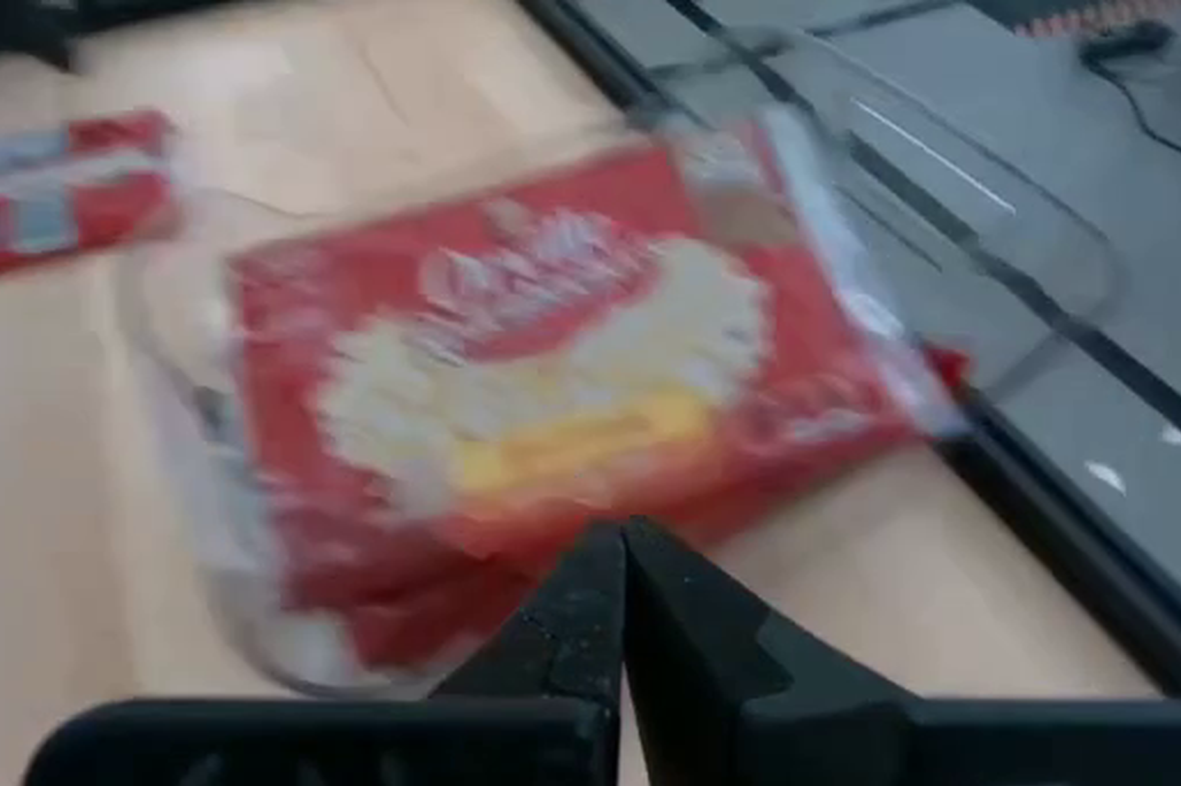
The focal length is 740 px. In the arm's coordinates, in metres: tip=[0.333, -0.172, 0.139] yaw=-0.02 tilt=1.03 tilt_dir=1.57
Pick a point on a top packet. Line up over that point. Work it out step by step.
Top packet: pixel (561, 414)
Spot straight below the gripper: (588, 778)
Offset right in the image ≈ -0.007 m
Offset up in the image ≈ 0.060 m
Image right, in the arm's axes = (cos(yaw), sin(yaw)) = (cos(-0.02), sin(-0.02)) = (1.000, -0.020)
Image up, in the arm's axes = (-sin(yaw), cos(yaw)) = (0.020, 1.000)
Move = offset right * image right + offset up * image up = -0.007 * (1.000, -0.020) + 0.060 * (0.020, 1.000) = (-0.006, 0.060) m
Goal = tip + move = (0.333, -0.172) + (-0.006, 0.060) = (0.327, -0.112) m
Length of the move = sqrt((-0.006)^2 + 0.060^2) = 0.060 m
Lined up before the move (within 0.02 m)? 0.060 >= 0.02, so no
